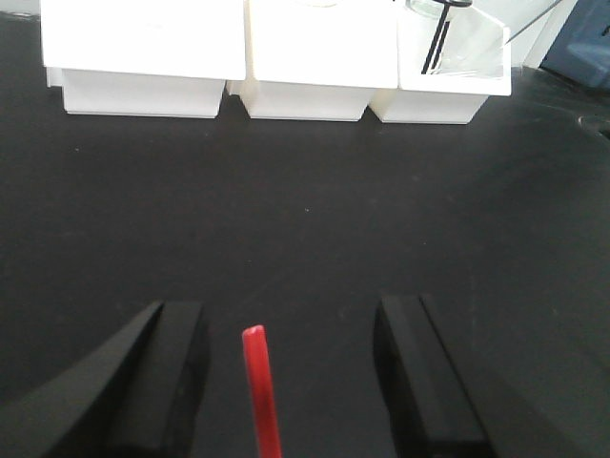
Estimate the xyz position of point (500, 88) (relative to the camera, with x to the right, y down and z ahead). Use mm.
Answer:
(233, -135, 535)

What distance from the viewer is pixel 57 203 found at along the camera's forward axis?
32.0 cm

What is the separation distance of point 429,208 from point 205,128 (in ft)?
0.713

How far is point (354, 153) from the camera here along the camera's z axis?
18.38 inches

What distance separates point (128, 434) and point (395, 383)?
0.161ft

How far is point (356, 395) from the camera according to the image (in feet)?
0.872

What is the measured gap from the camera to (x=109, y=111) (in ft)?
1.339

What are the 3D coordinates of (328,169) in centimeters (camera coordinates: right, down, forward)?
(3.2, -3.6, 43.3)

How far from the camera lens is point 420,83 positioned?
487mm

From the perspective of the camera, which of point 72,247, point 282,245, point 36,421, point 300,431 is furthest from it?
point 282,245

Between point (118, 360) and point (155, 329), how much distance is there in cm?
1.6

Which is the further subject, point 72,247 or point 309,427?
point 72,247

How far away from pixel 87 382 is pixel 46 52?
13.35 inches

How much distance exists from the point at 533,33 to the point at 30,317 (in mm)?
870

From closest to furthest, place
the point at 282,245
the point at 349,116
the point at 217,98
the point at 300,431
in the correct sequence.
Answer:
the point at 300,431
the point at 282,245
the point at 217,98
the point at 349,116

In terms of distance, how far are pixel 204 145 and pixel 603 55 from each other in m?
0.785

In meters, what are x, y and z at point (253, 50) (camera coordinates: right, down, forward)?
(-0.036, -0.139, 0.415)

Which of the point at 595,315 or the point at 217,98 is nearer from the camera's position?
the point at 595,315

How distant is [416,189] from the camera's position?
44.4 cm

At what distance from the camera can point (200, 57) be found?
0.394m

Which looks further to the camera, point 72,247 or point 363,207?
point 363,207

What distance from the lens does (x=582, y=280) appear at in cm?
40.1

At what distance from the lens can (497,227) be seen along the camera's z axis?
0.429 metres
